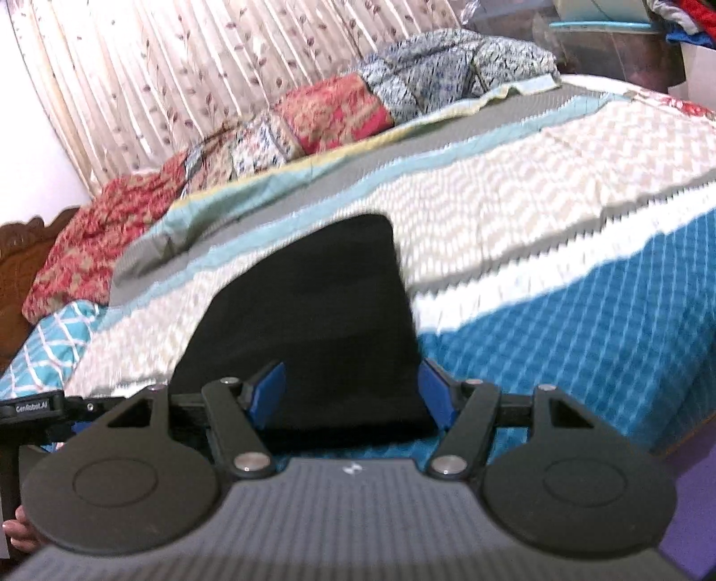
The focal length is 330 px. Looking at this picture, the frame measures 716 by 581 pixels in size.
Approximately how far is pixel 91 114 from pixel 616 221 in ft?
6.19

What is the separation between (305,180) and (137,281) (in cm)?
57.4

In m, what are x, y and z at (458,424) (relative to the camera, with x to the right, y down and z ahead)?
(0.024, 0.032, 0.069)

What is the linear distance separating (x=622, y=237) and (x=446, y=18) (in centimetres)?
146.8

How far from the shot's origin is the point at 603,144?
314mm

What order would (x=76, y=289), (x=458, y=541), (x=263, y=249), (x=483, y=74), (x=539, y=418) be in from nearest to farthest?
(x=458, y=541) < (x=539, y=418) < (x=263, y=249) < (x=483, y=74) < (x=76, y=289)

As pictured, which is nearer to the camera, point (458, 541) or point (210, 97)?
point (458, 541)

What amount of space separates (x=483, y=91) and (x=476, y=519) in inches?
34.67

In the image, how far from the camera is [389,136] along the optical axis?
0.65m

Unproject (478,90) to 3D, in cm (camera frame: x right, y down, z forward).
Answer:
(31.7, -49.1, 68.3)

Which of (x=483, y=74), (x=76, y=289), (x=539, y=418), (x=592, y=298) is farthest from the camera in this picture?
(x=76, y=289)

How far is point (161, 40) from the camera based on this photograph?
3.223ft

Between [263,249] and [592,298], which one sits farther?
[263,249]

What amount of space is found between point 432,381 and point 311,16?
4.904 feet

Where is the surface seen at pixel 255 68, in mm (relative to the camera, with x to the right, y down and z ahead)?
(-403, -921, 1142)

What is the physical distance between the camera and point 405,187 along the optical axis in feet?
1.51

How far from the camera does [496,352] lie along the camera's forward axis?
0.20m

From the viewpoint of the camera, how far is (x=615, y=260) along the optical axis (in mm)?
193

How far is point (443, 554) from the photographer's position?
0.113 feet

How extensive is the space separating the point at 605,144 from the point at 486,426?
44.1cm

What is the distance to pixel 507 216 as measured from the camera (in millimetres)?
301

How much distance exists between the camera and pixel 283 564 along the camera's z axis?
0.108 ft
